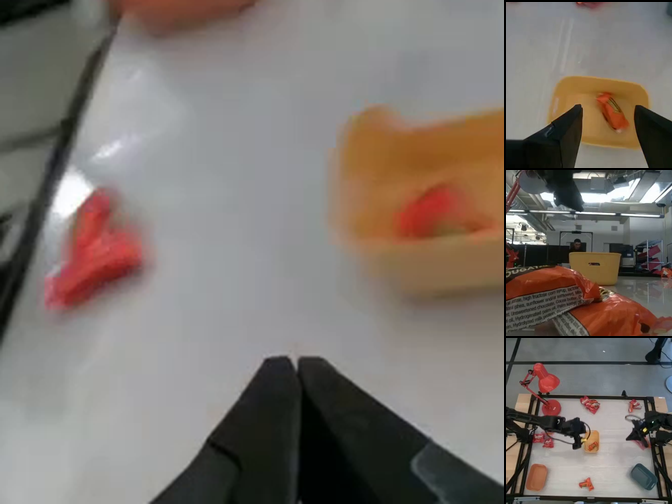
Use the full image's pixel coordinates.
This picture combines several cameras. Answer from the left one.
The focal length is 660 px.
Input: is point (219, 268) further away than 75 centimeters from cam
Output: no
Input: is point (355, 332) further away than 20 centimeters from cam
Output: yes
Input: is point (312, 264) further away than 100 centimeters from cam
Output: no
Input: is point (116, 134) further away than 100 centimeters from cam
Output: no
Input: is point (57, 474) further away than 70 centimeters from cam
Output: no
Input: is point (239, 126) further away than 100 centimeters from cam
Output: no
